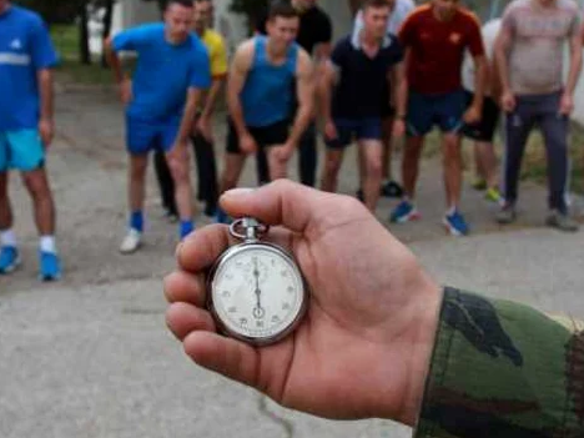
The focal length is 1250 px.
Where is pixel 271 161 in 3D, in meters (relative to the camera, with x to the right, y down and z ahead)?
(-0.15, -0.42, 9.04)

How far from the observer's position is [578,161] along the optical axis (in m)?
12.1

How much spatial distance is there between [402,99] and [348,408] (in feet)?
23.9

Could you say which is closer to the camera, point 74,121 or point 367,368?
point 367,368

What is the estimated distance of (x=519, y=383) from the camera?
1778 millimetres

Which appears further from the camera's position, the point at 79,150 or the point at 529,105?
the point at 79,150

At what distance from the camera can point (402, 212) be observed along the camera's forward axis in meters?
9.65

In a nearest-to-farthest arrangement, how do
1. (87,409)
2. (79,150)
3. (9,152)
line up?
1. (87,409)
2. (9,152)
3. (79,150)

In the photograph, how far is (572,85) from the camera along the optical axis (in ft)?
29.6

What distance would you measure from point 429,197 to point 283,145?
7.30ft

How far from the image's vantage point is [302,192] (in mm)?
2275

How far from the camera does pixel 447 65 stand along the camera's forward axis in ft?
30.5

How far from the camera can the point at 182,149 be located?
8.73 metres

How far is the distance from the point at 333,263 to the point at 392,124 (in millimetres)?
8206

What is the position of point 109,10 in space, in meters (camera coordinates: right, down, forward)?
(-4.17, -4.76, 28.38)

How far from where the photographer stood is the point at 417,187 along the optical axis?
37.3ft

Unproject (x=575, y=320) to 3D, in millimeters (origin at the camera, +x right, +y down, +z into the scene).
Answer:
(433, 154, 1921)

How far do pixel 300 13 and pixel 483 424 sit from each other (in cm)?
861

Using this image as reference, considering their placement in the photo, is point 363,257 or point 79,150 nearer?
point 363,257

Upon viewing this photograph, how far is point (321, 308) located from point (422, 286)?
0.67 ft

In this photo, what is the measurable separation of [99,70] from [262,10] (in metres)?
14.6

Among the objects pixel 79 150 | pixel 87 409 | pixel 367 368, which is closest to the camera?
pixel 367 368

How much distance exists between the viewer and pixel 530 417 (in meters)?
1.75
